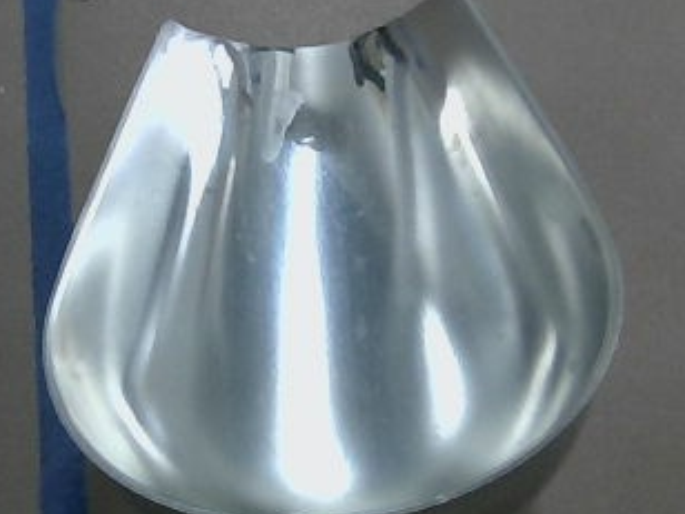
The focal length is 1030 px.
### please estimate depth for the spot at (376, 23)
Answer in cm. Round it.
Approximately 27 centimetres.

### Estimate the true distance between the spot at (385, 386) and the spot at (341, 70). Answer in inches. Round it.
They're about 3 inches apart.

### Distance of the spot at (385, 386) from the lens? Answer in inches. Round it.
Approximately 7 inches.

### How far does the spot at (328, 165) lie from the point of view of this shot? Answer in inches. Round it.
Close to 9 inches.

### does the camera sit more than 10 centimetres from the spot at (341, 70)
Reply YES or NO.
YES.

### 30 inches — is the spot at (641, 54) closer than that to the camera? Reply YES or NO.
YES.

